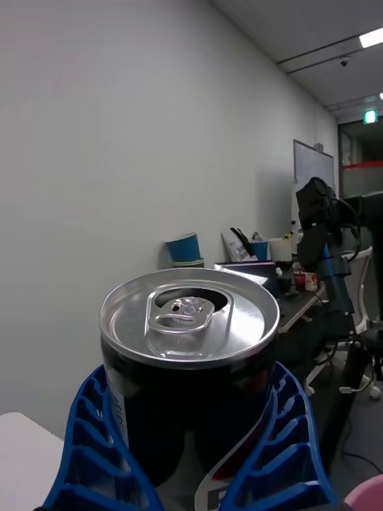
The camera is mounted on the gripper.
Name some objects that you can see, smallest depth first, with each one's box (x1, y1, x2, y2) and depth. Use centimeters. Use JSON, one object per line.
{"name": "blue paper cup", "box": [167, 233, 201, 263], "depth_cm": 185.2}
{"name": "white plastic container", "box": [269, 238, 292, 262], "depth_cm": 262.1}
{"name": "blue paper cup", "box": [251, 241, 268, 262], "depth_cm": 264.4}
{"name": "whiteboard", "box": [294, 141, 334, 190], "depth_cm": 336.0}
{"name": "black security camera", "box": [338, 56, 350, 68], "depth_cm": 364.6}

